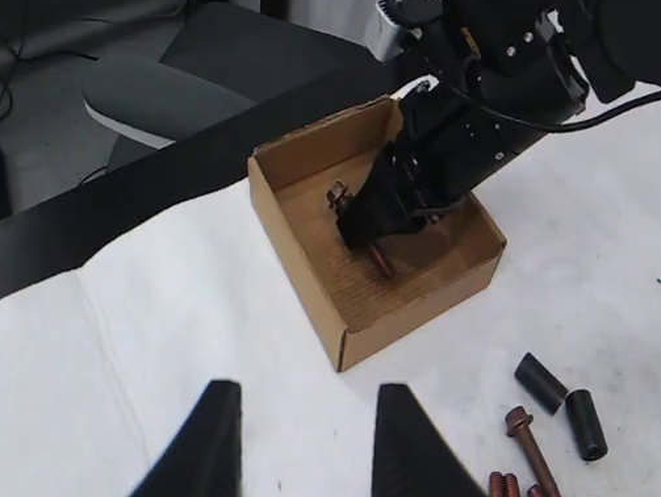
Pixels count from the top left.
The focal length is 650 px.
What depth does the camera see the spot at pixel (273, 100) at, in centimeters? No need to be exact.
It's 60 centimeters away.
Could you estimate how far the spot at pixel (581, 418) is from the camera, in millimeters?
Its depth is about 422 millimeters.
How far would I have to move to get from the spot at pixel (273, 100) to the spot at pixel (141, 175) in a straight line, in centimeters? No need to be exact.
Straight line: 15 centimeters.
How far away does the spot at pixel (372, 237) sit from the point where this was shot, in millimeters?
That's 462 millimeters.
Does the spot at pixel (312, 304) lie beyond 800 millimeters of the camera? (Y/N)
N.
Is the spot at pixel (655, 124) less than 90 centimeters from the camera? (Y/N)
Y.
